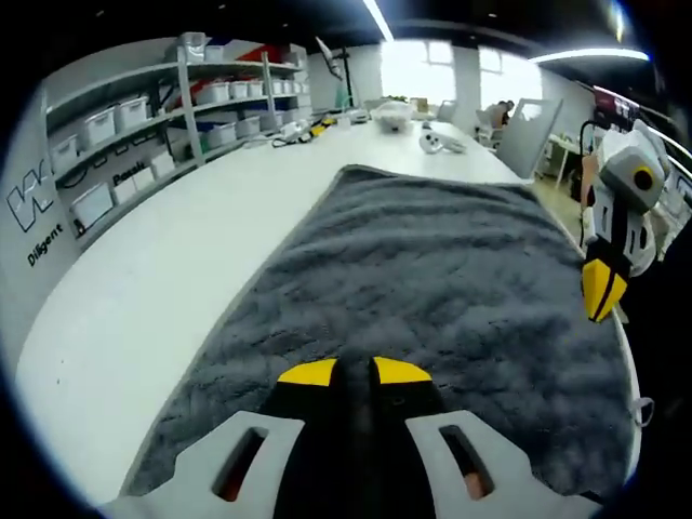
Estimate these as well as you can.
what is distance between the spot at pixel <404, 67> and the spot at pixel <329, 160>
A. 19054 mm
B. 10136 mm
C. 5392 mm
C. 5392 mm
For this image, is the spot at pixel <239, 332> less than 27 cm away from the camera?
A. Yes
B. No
A. Yes
